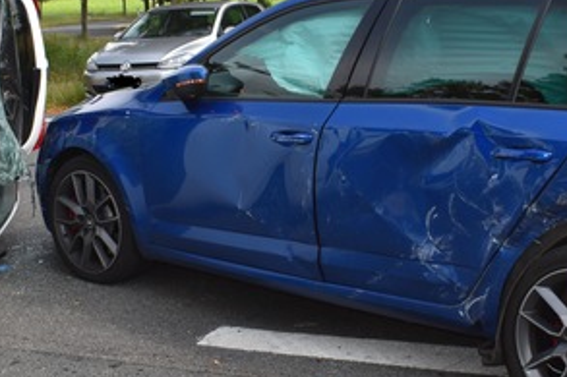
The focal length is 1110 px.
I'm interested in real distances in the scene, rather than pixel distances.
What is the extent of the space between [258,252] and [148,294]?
3.21ft

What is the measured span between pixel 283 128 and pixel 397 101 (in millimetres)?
539

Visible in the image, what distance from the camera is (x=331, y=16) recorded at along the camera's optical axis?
454 centimetres

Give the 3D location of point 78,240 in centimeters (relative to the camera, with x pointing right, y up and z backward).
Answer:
(-105, -27, -568)

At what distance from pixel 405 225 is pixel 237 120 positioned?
1.00m

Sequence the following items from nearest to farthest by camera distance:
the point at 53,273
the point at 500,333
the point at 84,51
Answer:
1. the point at 500,333
2. the point at 53,273
3. the point at 84,51

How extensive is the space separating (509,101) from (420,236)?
593 mm

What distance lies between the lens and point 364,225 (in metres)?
4.21

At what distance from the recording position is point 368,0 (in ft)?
14.5

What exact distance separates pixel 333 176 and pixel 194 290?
1.45 meters

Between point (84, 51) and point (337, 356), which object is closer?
point (337, 356)

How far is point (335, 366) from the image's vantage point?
4.41m

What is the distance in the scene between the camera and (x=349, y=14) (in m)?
4.48

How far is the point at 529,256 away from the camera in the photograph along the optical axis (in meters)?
3.77

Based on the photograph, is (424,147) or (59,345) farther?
(59,345)

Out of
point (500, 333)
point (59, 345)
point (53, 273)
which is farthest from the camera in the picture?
point (53, 273)

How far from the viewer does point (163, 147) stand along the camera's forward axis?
505cm

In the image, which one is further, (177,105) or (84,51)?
(84,51)

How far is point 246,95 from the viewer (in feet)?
15.6

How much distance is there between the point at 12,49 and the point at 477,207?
349cm

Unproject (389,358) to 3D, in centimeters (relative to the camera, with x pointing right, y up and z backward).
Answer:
(43, -69, -448)

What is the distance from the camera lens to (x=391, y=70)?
4.26m

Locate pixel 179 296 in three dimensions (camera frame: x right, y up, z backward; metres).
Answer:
(-0.51, -0.52, -5.39)
